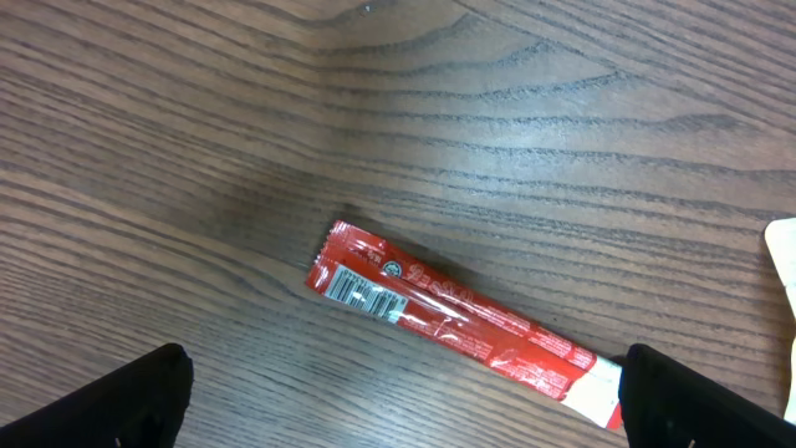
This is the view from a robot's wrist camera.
the red stick pack how wide
(in inches) Answer in JSON.
Answer:
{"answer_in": 1.0}
